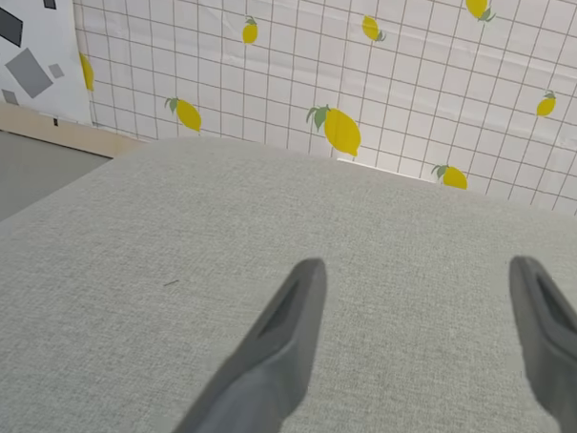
camera to pixel (14, 225) distance pls
[A] 127.2 cm
[B] 37.8 cm
[C] 233.3 cm
[D] 69.4 cm
Answer: [B] 37.8 cm
What's the extra depth of pixel (16, 112) beyond pixel (362, 94)?
[A] 31.2 cm
[B] 53.9 cm
Answer: [A] 31.2 cm
Is pixel (519, 149) in front of pixel (289, 133), as seen from the camera?
[A] No
[B] Yes
Answer: [B] Yes
Could you estimate how much farther pixel (276, 136) is from the camera than pixel (298, 221)?
[A] 96.2 cm
[B] 66.8 cm
[C] 46.4 cm
[D] 32.3 cm
Answer: [B] 66.8 cm
